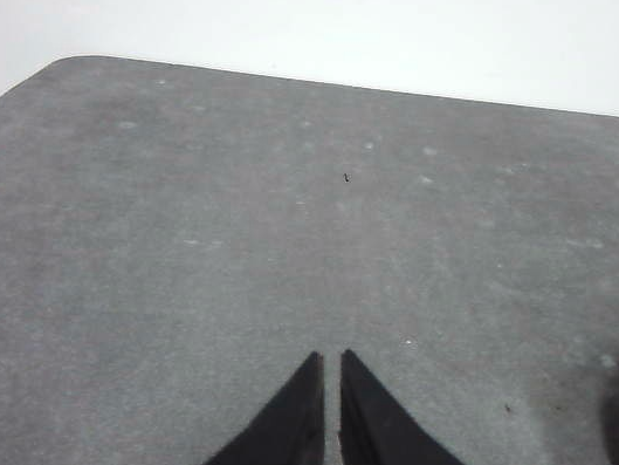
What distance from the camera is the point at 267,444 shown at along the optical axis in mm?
83

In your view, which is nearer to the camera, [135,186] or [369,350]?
[369,350]

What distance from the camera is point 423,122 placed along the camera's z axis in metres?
0.629

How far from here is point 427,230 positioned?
41.6 centimetres

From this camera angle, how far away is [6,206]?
15.06 inches

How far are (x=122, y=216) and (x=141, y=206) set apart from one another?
1.8 centimetres

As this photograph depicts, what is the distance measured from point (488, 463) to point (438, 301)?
116 mm

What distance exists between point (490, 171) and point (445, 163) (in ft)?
0.150

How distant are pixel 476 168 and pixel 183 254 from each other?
31.7 cm

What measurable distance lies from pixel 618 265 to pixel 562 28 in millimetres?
401

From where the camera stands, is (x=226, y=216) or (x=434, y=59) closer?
(x=226, y=216)

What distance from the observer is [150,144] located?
0.494 m

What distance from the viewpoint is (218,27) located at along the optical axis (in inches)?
26.66

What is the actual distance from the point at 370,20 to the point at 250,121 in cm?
22.5

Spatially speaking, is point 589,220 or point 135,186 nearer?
point 135,186

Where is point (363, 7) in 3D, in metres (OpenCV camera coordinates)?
(0.067, -0.278, 0.661)

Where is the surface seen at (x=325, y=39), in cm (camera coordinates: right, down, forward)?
(2.1, -24.7, 68.3)

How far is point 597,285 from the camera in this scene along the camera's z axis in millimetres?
375

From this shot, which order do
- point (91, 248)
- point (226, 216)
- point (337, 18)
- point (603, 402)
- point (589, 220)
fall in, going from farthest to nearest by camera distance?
point (337, 18), point (589, 220), point (226, 216), point (91, 248), point (603, 402)

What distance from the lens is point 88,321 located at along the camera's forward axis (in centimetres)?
29.7

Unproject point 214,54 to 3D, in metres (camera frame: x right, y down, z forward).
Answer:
(-0.122, -0.230, 0.697)

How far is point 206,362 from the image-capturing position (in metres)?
0.279

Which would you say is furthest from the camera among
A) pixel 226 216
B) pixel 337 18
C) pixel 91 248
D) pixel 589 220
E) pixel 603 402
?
pixel 337 18
